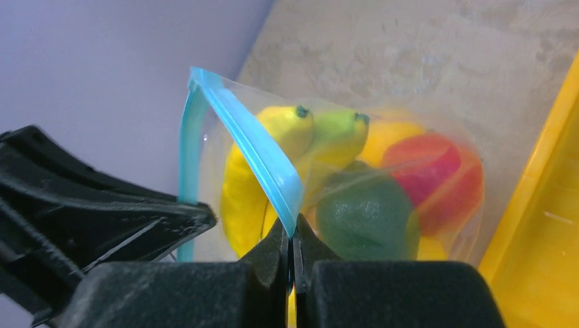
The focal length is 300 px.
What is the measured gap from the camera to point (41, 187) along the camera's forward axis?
14.6 cm

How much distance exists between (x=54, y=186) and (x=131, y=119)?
43.1 centimetres

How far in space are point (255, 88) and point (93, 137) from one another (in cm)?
29.5

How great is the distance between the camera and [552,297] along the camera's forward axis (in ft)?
0.824

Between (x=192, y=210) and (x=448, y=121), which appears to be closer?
(x=192, y=210)

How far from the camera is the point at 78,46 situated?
447 mm

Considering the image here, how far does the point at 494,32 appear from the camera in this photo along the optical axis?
0.336 m

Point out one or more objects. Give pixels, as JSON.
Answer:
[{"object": "zipper strip", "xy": [257, 154]}, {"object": "red apple", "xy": [427, 171]}]

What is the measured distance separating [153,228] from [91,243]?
0.113 feet

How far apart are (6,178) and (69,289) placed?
0.071m

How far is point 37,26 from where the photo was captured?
0.411 meters

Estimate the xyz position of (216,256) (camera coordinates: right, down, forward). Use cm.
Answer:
(-13.6, 15.3, 51.3)

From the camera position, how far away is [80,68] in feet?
1.506

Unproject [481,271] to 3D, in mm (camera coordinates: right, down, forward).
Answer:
(151, 84, 237)

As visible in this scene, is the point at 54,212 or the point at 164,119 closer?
the point at 54,212

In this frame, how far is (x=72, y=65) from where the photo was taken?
45.0 centimetres

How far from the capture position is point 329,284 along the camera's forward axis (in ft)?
0.111

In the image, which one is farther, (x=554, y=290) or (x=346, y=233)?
(x=554, y=290)
